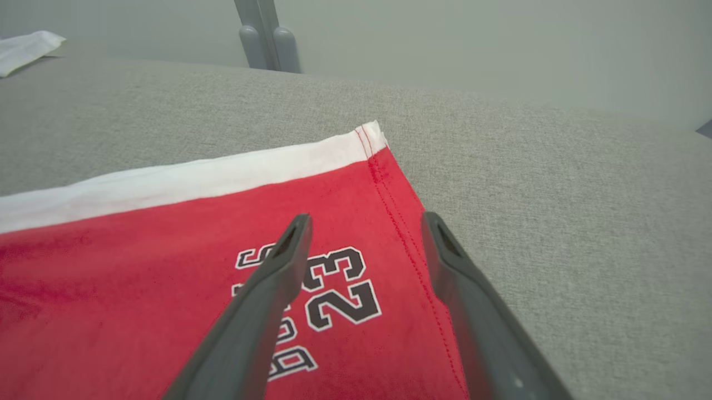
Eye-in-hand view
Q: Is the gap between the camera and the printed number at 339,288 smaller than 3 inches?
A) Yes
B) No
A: B
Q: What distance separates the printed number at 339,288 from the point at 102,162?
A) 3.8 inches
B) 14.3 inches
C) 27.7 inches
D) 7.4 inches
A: D
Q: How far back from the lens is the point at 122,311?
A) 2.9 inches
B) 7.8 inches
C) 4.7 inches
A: C
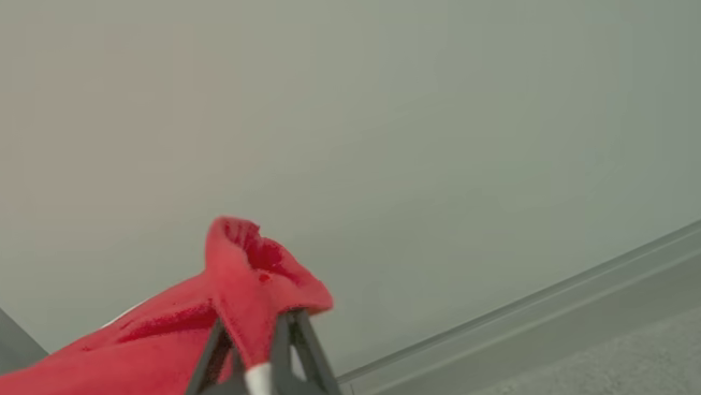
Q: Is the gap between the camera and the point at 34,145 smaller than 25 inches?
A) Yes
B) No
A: A
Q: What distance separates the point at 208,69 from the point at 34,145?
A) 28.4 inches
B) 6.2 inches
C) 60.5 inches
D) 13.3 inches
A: B
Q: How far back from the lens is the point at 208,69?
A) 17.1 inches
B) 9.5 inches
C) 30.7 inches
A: A
